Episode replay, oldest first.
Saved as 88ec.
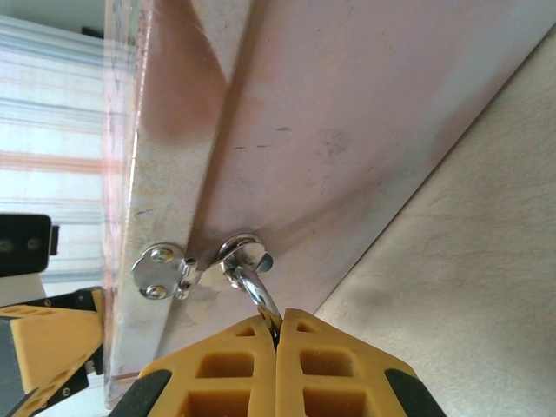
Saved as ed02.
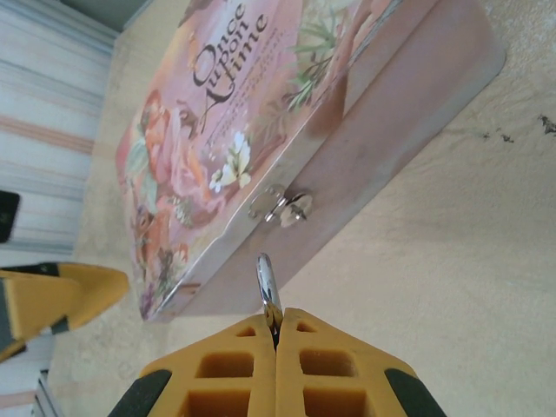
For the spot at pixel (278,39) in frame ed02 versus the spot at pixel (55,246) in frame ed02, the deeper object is the spot at pixel (55,246) in frame ed02.
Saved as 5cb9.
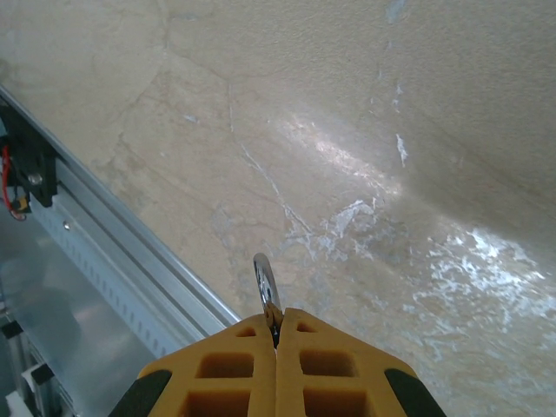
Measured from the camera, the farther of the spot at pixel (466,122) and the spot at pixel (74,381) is the spot at pixel (74,381).
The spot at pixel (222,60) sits 15.4 cm from the camera.
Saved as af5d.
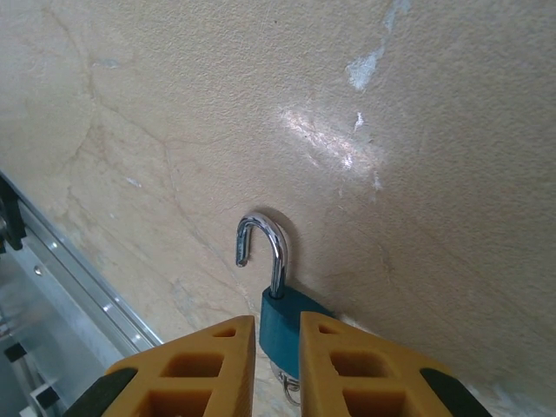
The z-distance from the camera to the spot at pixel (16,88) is 18.2 cm.
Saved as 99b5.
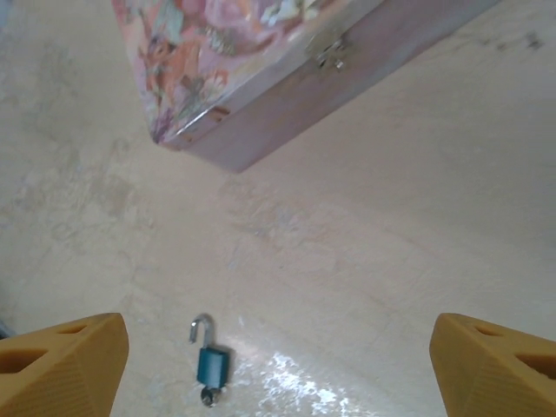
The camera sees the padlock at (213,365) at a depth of 25.6 cm.
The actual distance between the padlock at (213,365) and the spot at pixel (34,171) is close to 37.0 cm.
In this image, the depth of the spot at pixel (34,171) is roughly 44.7 cm.
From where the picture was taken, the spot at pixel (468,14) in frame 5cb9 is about 9.6 cm away.
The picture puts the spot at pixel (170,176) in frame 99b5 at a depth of 32.8 cm.
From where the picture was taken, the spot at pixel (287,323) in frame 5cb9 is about 8.4 cm away.
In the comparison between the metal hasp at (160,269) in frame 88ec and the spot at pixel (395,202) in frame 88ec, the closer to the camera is the metal hasp at (160,269) in frame 88ec.
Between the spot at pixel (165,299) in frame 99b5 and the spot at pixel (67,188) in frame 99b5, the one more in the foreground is the spot at pixel (165,299) in frame 99b5.
